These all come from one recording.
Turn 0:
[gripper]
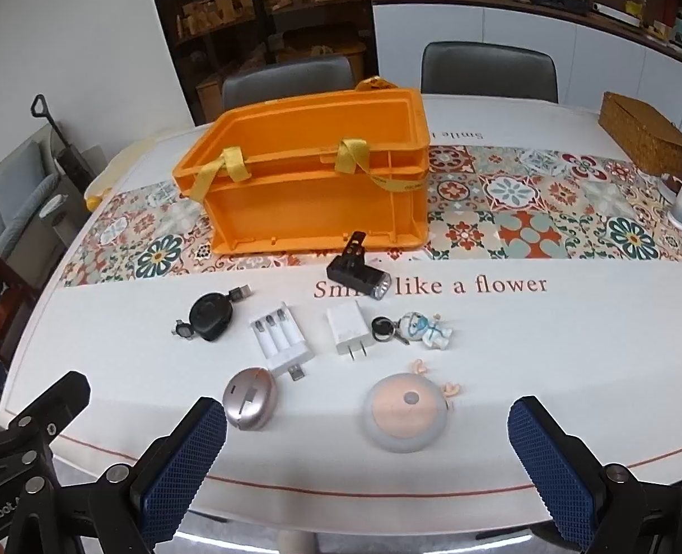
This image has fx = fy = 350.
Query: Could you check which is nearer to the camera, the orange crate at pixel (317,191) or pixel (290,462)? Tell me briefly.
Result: Closer: pixel (290,462)
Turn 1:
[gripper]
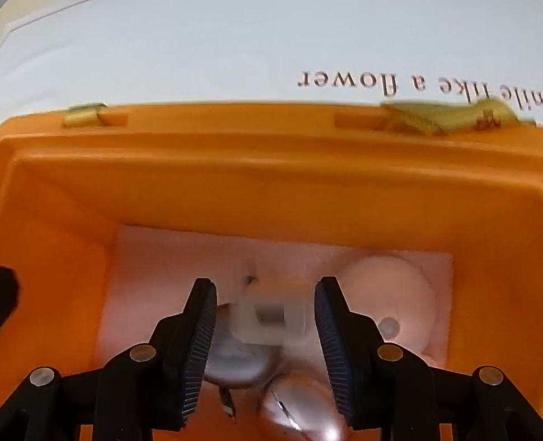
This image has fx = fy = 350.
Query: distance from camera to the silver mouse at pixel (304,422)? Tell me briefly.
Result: Maybe 177 millimetres.
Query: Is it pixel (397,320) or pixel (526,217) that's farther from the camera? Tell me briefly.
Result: pixel (397,320)
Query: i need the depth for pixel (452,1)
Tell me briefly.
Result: Depth: 300 millimetres.
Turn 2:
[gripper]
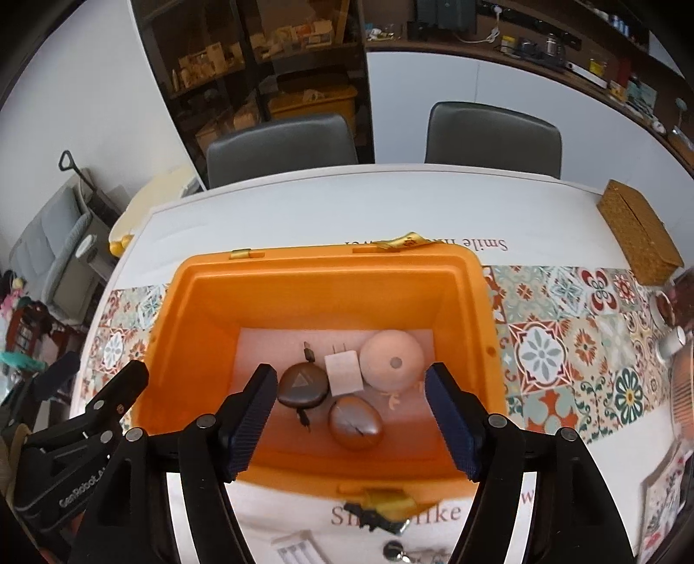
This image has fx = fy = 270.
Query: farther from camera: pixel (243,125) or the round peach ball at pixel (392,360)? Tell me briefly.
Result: Pixel (243,125).
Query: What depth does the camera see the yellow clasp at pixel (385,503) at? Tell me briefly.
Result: It's about 115 millimetres away.
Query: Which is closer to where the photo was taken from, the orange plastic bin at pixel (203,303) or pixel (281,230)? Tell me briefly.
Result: The orange plastic bin at pixel (203,303) is closest.
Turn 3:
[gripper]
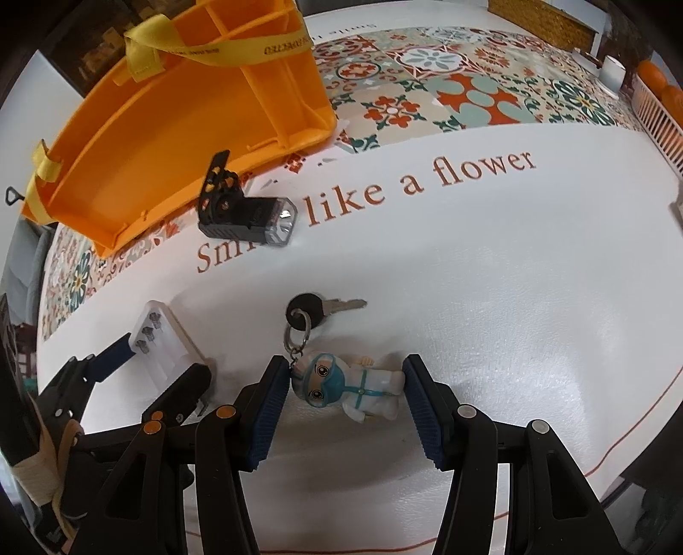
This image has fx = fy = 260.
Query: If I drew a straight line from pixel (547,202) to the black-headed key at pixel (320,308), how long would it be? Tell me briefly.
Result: ~172 millimetres
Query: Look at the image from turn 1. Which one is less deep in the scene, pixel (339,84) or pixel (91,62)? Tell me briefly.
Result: Pixel (339,84) is closest.
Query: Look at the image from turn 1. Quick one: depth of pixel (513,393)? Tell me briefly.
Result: Depth: 57 millimetres.
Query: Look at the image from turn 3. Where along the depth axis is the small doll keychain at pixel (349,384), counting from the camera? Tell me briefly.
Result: Close to 106 millimetres.
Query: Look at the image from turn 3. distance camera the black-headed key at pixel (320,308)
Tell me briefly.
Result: It's about 145 millimetres away.
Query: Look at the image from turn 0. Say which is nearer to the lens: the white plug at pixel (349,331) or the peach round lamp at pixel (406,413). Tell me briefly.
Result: The peach round lamp, it seems.
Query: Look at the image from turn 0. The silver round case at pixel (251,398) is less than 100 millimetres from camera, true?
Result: No
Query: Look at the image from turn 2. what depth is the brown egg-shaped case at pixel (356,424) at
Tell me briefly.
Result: About 247 millimetres.
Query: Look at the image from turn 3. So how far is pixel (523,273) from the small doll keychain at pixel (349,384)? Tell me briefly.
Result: The distance is about 119 millimetres.
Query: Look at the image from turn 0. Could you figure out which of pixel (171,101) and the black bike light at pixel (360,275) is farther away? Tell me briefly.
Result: That would be pixel (171,101).
